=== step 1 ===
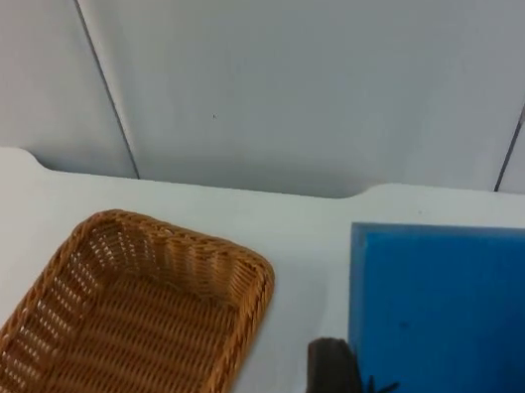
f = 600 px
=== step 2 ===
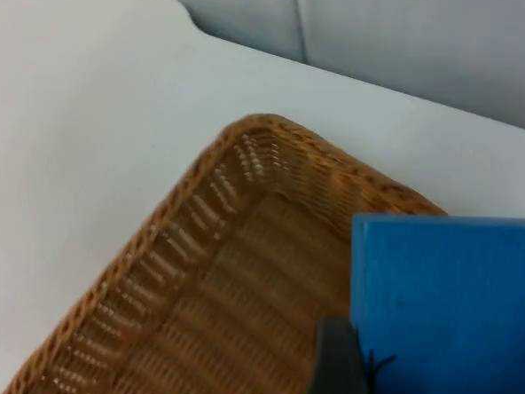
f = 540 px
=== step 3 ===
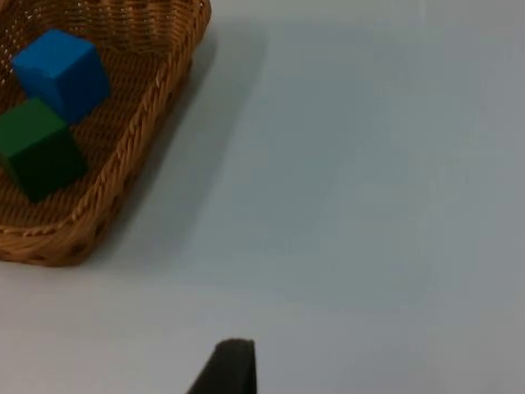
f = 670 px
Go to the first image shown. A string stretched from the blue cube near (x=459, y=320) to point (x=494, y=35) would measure 0.445 m.
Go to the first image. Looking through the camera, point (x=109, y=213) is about 0.565 m away.
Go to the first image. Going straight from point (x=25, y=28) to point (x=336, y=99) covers 0.300 m.
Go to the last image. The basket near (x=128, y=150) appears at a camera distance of 0.476 m.
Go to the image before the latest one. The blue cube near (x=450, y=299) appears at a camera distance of 0.099 m.
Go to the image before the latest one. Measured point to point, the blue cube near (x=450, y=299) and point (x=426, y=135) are 0.361 m apart.
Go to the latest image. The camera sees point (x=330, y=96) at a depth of 0.590 m.
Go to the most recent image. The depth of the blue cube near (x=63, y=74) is 0.543 m.
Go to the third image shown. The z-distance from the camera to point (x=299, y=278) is 0.467 m.
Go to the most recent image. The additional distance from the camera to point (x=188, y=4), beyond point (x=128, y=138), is 0.114 m.
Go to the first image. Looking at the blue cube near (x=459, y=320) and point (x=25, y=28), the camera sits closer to the blue cube near (x=459, y=320).
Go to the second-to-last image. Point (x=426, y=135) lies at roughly 0.439 m from the camera.
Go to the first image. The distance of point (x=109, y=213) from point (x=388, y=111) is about 0.278 m.
